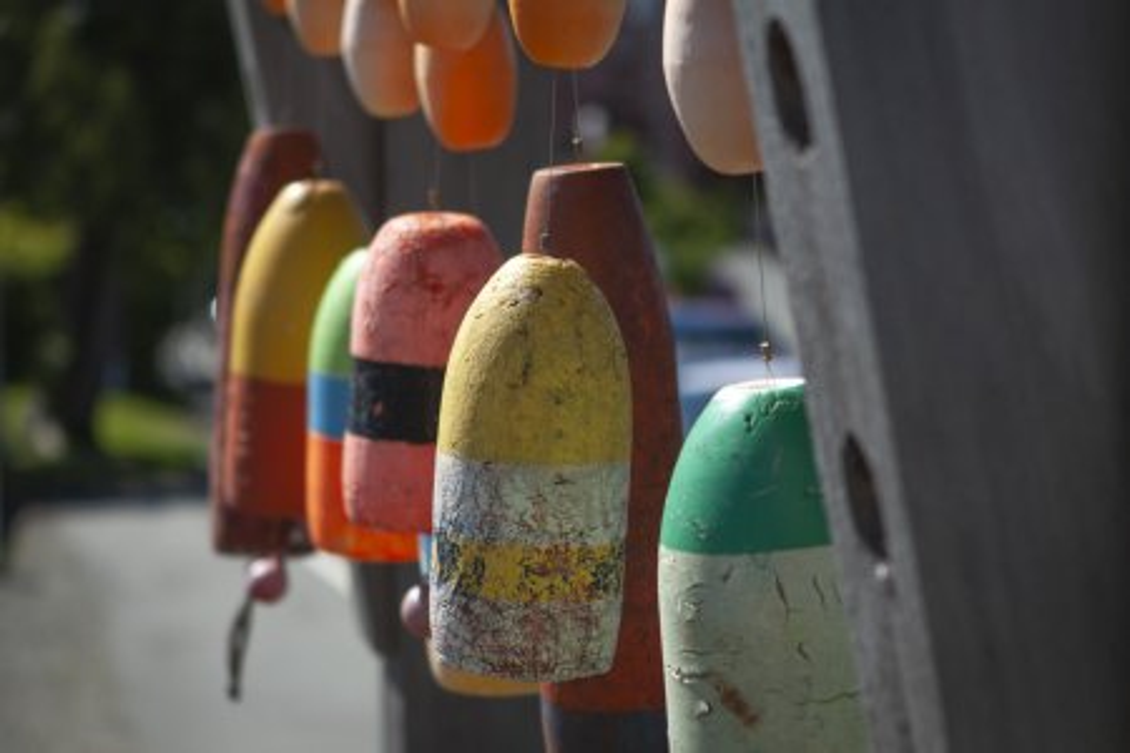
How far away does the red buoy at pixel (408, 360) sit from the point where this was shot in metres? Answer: 2.27
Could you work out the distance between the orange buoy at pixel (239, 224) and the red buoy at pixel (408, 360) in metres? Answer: 0.60
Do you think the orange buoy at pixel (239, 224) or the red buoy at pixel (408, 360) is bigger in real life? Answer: orange buoy
